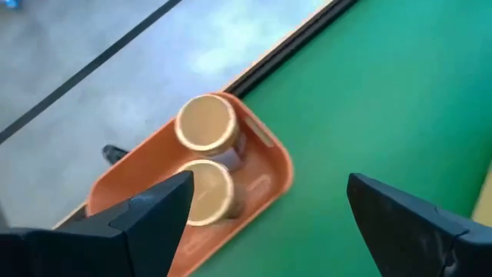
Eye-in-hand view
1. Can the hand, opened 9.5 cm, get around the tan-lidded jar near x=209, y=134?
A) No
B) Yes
B)
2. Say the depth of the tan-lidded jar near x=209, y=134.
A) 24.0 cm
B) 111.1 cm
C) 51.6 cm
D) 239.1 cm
A)
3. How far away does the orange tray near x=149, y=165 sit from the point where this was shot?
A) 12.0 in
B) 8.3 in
A)
